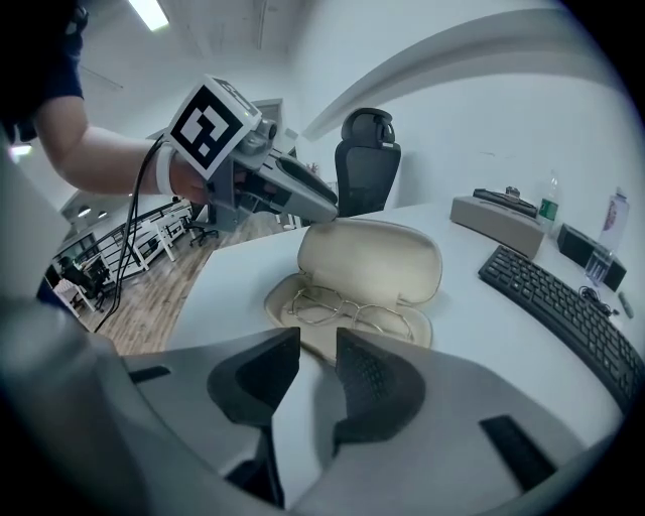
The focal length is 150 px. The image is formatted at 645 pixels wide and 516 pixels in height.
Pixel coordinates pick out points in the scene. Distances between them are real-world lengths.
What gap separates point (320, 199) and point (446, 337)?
7.79 inches

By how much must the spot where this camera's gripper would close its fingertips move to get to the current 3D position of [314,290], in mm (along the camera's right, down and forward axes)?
(-1, -9, 75)

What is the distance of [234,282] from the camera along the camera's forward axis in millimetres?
245

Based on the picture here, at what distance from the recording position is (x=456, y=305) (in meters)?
0.14

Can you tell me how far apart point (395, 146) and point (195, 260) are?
117.20 inches

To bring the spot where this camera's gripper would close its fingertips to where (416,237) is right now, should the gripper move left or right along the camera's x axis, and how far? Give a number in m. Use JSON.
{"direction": "right", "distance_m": 0.097}

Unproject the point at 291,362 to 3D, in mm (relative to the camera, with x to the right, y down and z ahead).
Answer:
(-21, 78, 96)

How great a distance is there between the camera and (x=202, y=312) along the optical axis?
0.19m

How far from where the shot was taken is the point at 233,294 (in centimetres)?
21.9

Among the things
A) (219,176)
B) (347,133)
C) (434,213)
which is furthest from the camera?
(347,133)

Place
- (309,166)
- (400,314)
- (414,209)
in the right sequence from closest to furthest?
(400,314), (414,209), (309,166)

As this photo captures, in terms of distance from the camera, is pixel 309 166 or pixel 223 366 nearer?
pixel 223 366

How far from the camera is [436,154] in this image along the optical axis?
0.58 meters

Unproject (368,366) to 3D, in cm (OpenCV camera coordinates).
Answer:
(2.5, 6.0, 6.9)

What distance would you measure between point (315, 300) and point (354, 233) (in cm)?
9.0

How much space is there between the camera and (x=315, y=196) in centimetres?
15.8

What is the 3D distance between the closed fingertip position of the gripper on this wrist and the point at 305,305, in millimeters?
67

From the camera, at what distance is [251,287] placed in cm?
22.9

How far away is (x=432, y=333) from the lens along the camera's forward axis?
126 mm

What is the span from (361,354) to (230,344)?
73mm

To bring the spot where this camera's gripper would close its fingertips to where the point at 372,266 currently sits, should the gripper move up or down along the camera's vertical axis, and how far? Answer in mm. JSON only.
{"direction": "up", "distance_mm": 41}

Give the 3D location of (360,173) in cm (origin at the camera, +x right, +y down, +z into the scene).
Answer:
(17.8, -37.1, 64.0)

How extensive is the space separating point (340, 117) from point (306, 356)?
1818 millimetres

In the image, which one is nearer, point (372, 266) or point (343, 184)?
point (372, 266)

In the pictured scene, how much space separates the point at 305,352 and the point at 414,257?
143 mm

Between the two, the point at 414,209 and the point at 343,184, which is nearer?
the point at 414,209

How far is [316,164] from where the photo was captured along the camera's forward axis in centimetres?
207.6
